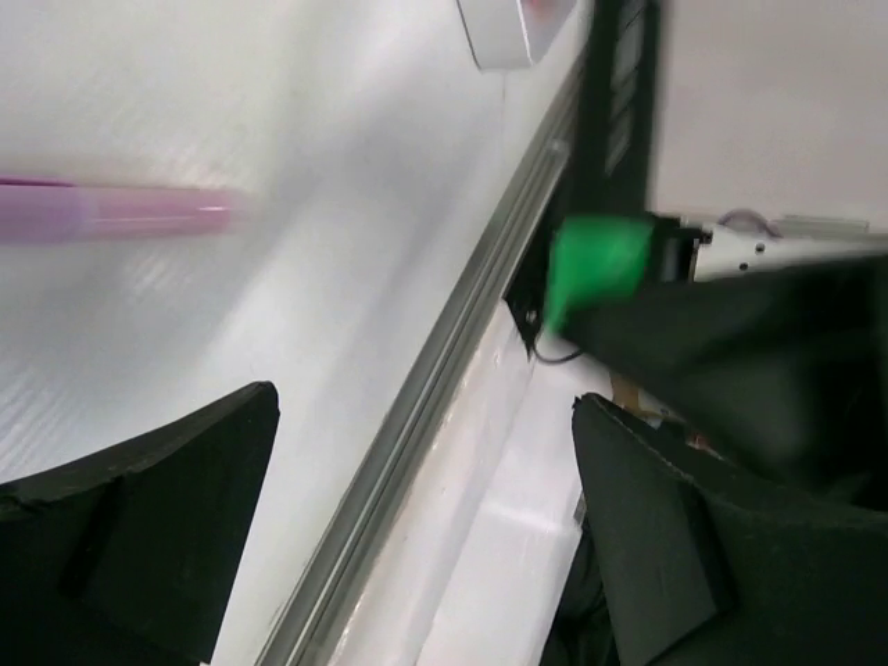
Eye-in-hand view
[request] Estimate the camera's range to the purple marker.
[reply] Somewhere near 6.8 inches.
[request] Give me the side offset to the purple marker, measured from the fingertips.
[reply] About 4.8 inches left.
